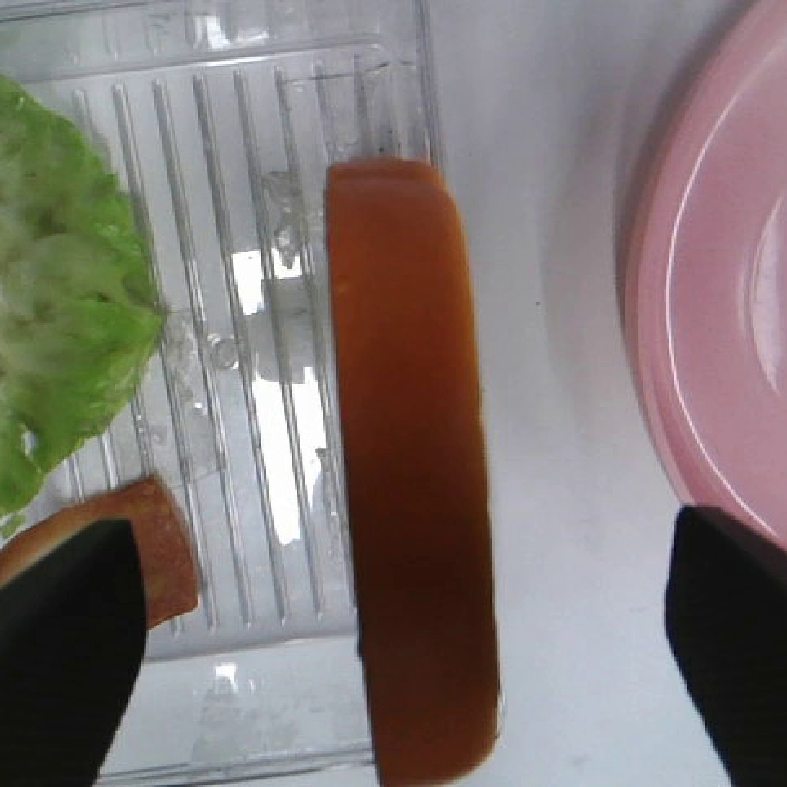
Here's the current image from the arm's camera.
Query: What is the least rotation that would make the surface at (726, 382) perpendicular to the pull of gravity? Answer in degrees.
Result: Around 7 degrees.
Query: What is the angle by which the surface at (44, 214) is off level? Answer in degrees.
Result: Around 31 degrees.
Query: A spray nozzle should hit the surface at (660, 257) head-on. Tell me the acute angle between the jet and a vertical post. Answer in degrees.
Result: Around 42 degrees.
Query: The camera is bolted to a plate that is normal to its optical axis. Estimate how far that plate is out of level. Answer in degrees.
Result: Around 12 degrees.
